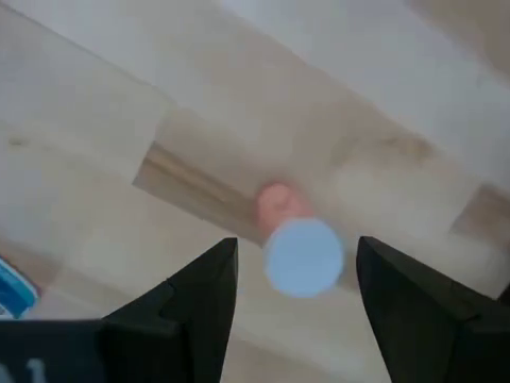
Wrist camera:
[INFO] distance from fingertips to the pale cap seen at (302, 256) (inches): 0.4
